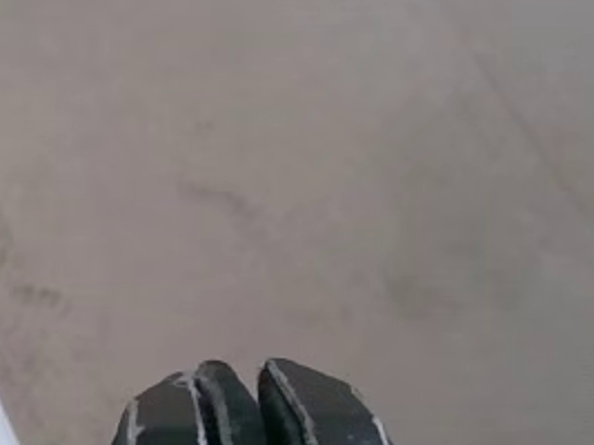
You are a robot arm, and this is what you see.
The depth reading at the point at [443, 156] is 15 cm.
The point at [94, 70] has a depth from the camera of 17 cm.
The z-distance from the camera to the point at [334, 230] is 15 cm.
